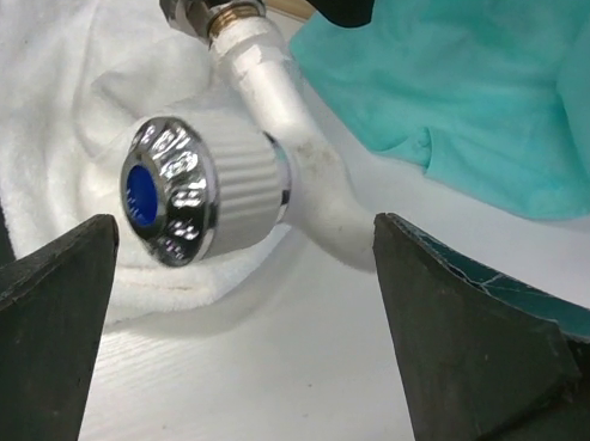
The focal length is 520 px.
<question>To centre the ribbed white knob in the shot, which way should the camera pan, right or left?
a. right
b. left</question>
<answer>b. left</answer>
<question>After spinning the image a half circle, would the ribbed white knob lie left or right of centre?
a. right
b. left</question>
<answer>a. right</answer>
